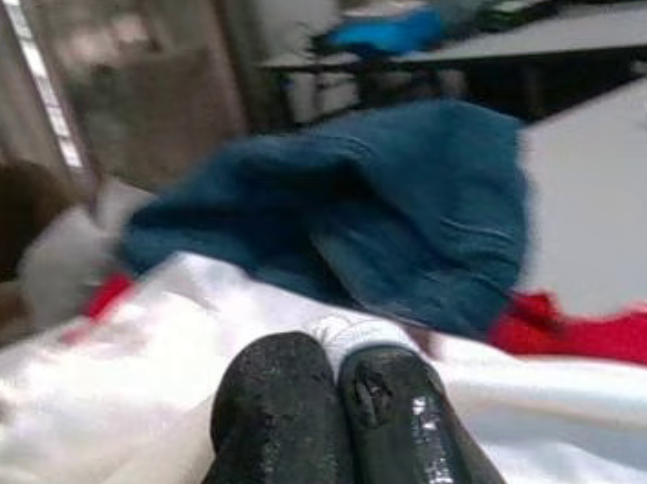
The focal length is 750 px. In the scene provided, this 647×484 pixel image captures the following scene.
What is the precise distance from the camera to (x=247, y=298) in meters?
0.345

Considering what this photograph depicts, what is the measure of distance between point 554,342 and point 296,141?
15.6 cm

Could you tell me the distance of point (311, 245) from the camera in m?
0.385

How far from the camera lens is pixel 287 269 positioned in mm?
393

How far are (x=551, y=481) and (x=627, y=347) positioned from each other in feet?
0.345

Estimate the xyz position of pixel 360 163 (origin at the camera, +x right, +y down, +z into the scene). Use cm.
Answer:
(1.7, -3.6, 35.4)

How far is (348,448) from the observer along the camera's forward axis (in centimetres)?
7.0

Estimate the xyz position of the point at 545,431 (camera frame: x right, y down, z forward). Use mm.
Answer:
(64, 56, 216)

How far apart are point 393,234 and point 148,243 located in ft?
0.459

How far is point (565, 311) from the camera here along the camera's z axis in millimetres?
479

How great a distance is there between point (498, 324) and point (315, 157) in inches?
4.70

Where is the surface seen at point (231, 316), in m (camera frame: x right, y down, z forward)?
(-0.042, 0.034, 0.330)

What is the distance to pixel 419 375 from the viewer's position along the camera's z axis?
0.259ft

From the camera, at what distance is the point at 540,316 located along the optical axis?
42.4 cm

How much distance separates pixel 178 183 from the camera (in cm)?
41.4

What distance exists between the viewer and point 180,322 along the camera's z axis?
1.033 ft

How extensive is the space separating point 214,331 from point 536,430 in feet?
0.475

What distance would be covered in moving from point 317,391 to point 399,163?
29.0 centimetres
